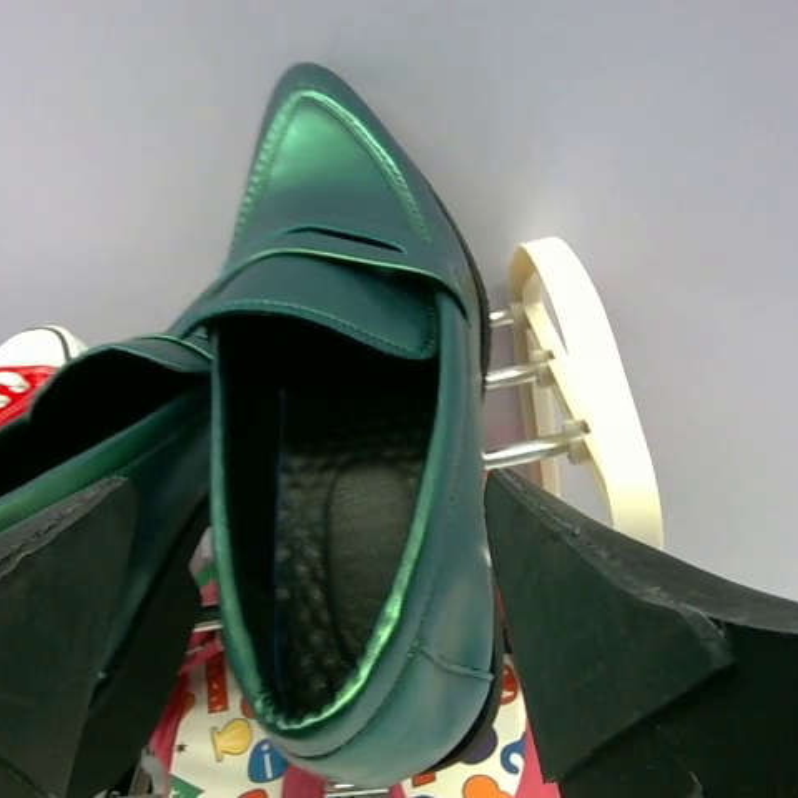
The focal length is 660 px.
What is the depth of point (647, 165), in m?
0.305
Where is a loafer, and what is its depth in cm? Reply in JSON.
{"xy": [344, 315], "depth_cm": 19.8}
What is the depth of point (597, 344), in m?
0.228
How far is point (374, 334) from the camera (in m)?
0.198
